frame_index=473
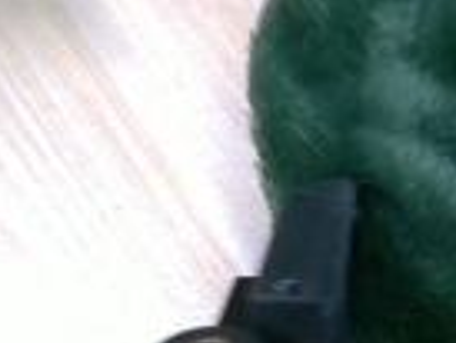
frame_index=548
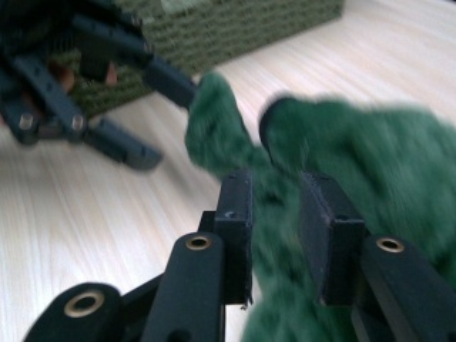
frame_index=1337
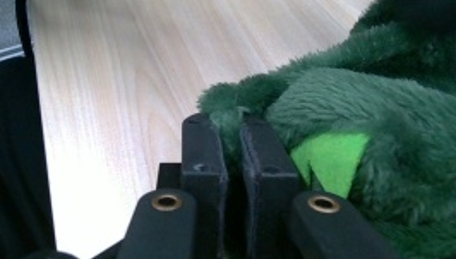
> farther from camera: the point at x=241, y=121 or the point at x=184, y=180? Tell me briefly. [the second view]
The point at x=184, y=180 is further.
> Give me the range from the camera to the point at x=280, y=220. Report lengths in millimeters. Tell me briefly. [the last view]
The depth is 75 mm.
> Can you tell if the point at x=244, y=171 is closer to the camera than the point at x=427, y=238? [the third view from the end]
Nope
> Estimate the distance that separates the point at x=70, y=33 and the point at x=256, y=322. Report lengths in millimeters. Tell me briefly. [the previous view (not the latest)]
I get 198 mm.
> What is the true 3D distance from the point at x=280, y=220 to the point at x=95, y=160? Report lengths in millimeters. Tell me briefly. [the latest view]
About 162 mm, straight-line.
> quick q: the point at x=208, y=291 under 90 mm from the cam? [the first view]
Nope
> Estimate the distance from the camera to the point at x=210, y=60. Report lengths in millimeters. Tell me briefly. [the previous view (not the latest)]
About 345 mm from the camera.
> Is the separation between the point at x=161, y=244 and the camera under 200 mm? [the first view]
Yep
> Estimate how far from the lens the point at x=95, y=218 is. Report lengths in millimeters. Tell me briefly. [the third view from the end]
Somewhere near 141 mm.
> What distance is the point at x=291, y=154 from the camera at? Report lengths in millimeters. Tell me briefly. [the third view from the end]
The depth is 111 mm.
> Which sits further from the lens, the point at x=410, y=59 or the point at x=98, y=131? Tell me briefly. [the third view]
Probably the point at x=98, y=131.
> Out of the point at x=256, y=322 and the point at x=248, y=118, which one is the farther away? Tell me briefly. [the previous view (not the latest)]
Looks like the point at x=248, y=118.
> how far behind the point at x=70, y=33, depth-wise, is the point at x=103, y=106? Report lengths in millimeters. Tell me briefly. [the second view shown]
The gap is 129 mm.
